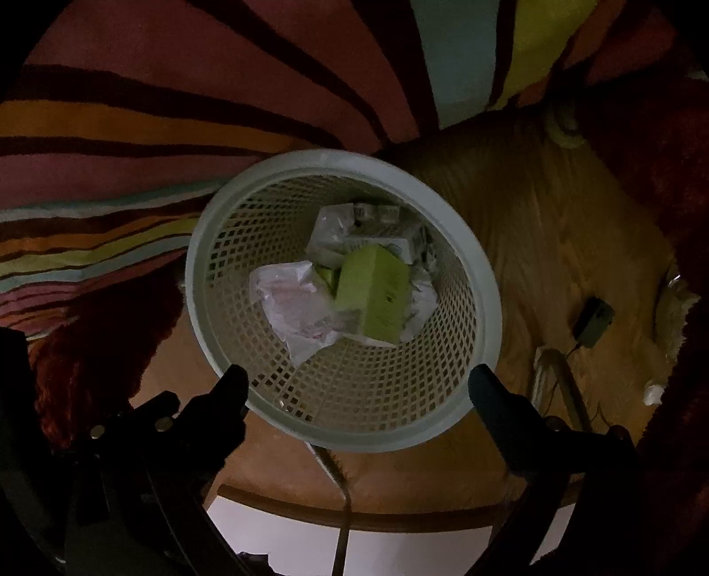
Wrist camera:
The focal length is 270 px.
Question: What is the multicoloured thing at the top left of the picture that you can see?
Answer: Striped fabric

Question: Tell me how far into the scene the surface at x=220, y=239 sits, measured from the camera.
Answer: 19.1 cm

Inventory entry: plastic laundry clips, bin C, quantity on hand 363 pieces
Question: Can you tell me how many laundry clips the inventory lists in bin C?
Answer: 363 pieces

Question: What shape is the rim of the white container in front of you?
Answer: The rim is round.

Question: How far back from the lens is the basket at pixel x=283, y=177?
Answer: 14.7 cm

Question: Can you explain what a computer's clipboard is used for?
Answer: It temporarily holds copied or cut data so it can be pasted elsewhere.

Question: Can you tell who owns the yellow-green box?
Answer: No, I can't tell its owner

Question: Which of these two is further from the camera: the surface at x=422, y=147, the surface at x=240, y=276?
Answer: the surface at x=422, y=147

